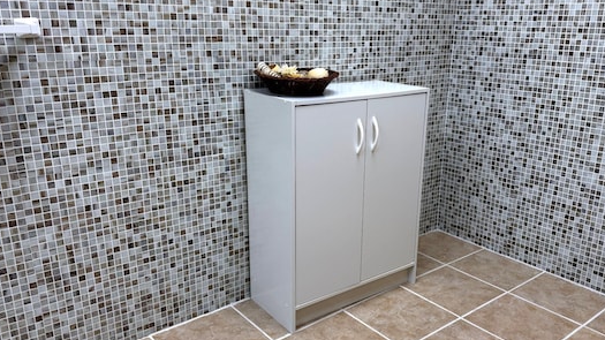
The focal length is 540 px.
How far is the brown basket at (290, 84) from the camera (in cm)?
206.2
